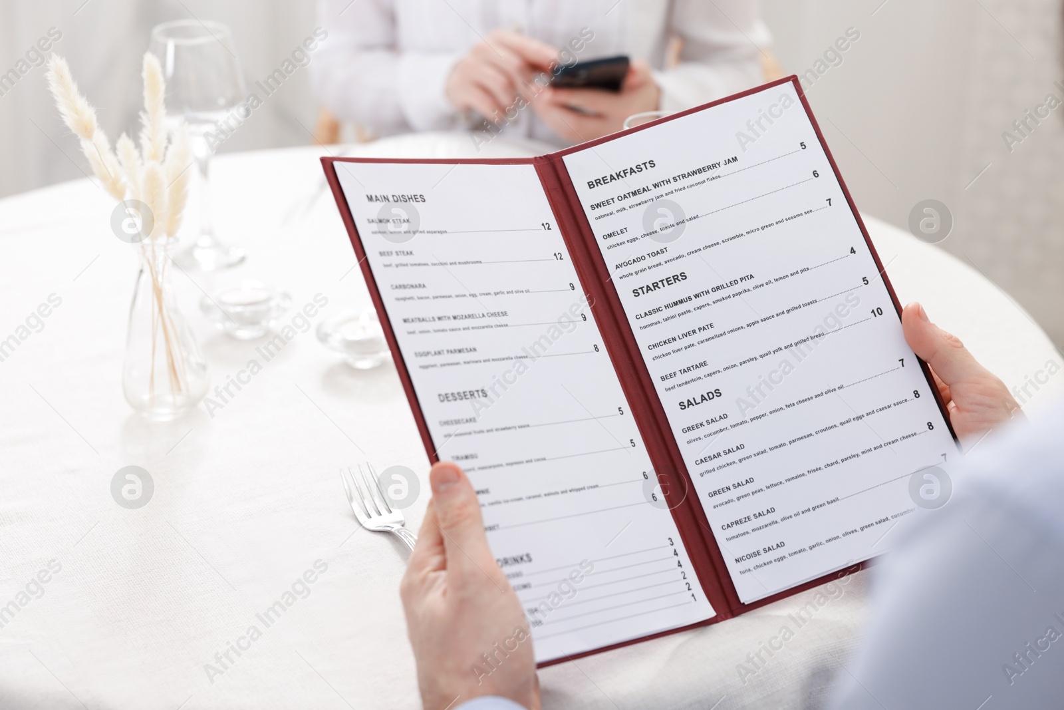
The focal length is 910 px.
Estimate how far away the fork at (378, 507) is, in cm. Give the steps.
Opposite edges: (358, 465), (413, 549)
Physical size: about 8.3 cm
Apparent size = sqrt((413 - 358)^2 + (549 - 465)^2) = 100 px
Distance from the camera = focal length * physical size / apparent size = 910 * 8.3 / 100 = 75.5 cm
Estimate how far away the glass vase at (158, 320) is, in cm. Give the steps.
Opposite edges: (138, 244), (187, 410)
Physical size: about 16.3 cm
Apparent size = sqrt((187 - 138)^2 + (410 - 244)^2) = 173 px
Distance from the camera = focal length * physical size / apparent size = 910 * 16.3 / 173 = 85.7 cm
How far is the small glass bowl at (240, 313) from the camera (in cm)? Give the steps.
Opposite edges: (213, 322), (290, 296)
Physical size: about 8.8 cm
Apparent size = sqrt((290 - 213)^2 + (322 - 296)^2) = 81 px
Distance from the camera = focal length * physical size / apparent size = 910 * 8.8 / 81 = 98.9 cm
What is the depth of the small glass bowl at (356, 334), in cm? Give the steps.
Opposite edges: (317, 337), (384, 337)
Physical size: about 7.1 cm
Apparent size = 384 - 317 = 67 px
Distance from the camera = focal length * physical size / apparent size = 910 * 7.1 / 67 = 96.4 cm
